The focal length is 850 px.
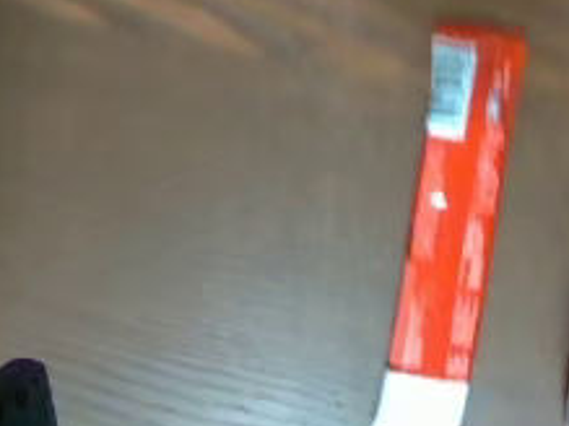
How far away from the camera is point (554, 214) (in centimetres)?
29.4

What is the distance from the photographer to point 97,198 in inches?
12.63

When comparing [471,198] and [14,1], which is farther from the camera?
[14,1]

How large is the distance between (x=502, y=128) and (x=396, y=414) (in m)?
0.107

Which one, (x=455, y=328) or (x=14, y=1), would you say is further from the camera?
(x=14, y=1)

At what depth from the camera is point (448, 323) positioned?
0.298 metres

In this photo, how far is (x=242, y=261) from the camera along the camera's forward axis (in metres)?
0.313

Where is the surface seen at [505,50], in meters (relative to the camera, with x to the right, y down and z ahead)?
(0.079, -0.058, 0.293)

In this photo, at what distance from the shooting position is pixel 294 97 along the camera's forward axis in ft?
1.010

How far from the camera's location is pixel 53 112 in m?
0.322

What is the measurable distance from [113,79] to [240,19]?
0.052 m

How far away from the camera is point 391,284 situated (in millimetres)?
305

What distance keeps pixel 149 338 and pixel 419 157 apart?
11.8 cm

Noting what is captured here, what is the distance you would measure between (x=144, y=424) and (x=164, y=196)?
8.3cm

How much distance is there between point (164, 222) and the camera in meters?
0.317

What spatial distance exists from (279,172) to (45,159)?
0.288ft

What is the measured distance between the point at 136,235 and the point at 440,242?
0.111 meters

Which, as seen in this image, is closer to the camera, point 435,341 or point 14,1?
point 435,341

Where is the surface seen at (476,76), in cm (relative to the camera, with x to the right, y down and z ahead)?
(6.9, -4.9, 29.3)

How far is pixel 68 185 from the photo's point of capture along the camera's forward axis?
12.70 inches

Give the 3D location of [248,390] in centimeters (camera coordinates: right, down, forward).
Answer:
(-1.2, 6.3, 31.5)
